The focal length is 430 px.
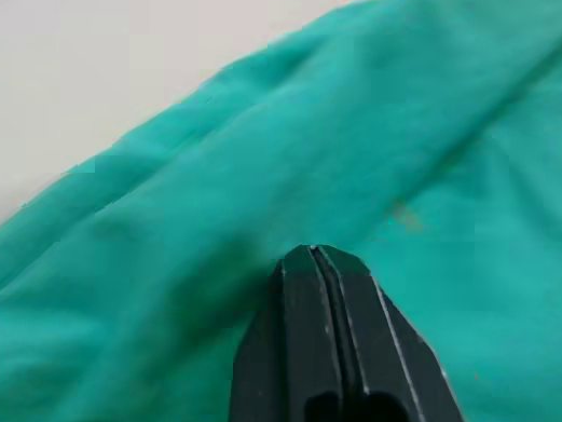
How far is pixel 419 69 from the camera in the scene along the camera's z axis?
10.2cm

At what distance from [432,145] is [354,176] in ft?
0.074

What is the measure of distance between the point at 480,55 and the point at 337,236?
0.060 metres

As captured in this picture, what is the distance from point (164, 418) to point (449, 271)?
2.66 inches

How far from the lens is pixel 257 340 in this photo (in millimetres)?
66

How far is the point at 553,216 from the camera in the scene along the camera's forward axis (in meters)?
0.103

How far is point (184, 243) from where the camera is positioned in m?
0.076

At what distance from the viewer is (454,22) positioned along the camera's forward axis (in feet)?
0.348

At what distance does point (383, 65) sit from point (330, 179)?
1.20 inches

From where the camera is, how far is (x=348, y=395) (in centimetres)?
5.9

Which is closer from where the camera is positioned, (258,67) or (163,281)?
(163,281)

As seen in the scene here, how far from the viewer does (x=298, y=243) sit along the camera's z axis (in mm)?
87

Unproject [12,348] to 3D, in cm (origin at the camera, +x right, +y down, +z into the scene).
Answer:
(-4.7, 2.4, 7.2)

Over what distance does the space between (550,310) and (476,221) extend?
0.96 inches

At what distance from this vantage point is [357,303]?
0.068 meters

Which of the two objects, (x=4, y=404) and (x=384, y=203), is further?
(x=384, y=203)

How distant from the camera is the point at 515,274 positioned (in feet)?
0.314

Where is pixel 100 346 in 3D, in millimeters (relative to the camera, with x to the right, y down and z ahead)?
(-32, 24, 74)

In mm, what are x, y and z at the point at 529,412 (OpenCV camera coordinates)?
(48, 39, 81)

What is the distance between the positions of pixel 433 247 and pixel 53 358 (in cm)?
8.2

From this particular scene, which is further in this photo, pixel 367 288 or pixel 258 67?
pixel 258 67
